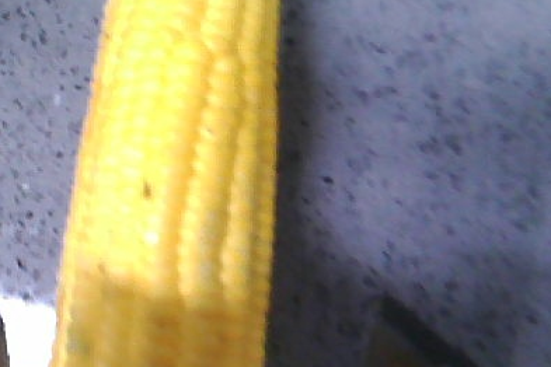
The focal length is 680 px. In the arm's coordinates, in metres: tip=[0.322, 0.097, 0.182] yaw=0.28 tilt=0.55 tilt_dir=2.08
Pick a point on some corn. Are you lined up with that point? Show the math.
Corn: pixel (171, 206)
Going straight down, the gripper lands at: (201, 338)
Gap right in the picture ≈ -0.005 m
Gap up in the picture ≈ 0.026 m
Picture right, in the arm's axes = (cos(yaw), sin(yaw)) = (cos(0.28), sin(0.28)) = (0.961, 0.276)
Picture up, in the arm's axes = (-sin(yaw), cos(yaw)) = (-0.276, 0.961)
Move = gap right · picture right + gap up · picture up = -0.005 · (0.961, 0.276) + 0.026 · (-0.276, 0.961) = (-0.012, 0.024) m
Goal = tip + move = (0.322, 0.097) + (-0.012, 0.024) = (0.310, 0.121) m
Distance to move = √((-0.012)² + 0.024²) = 0.027 m
Lined up (within 0.02 m)? 0.027 ≥ 0.02, so no
